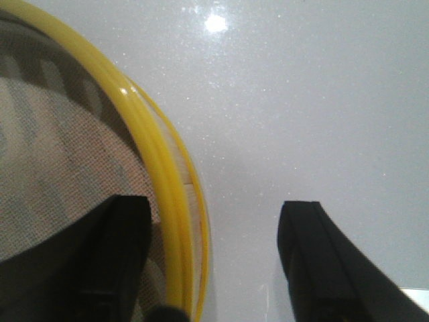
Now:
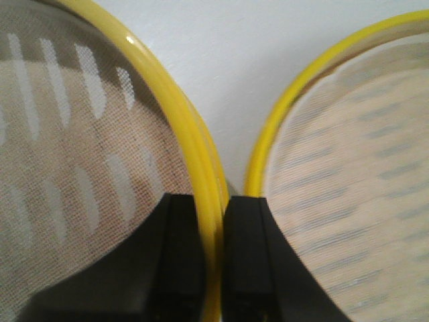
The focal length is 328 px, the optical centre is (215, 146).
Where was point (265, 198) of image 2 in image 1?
on the gripper
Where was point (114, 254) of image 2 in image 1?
on the gripper
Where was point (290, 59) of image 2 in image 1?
out of view
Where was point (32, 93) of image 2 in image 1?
out of view
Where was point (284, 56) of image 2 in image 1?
out of view
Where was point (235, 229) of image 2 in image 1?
on the gripper
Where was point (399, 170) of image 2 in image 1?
out of view
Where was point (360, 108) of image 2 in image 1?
out of view
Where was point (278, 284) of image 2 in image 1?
on the gripper
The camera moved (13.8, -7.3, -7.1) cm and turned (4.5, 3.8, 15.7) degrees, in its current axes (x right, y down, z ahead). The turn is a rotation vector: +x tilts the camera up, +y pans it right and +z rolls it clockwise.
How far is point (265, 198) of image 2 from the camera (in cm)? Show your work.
Same point in image 1: it moves with the camera, so can't triangulate
Depth ≈ 11.2 cm
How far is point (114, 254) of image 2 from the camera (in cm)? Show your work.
Same point in image 1: it moves with the camera, so can't triangulate
Depth ≈ 7.9 cm
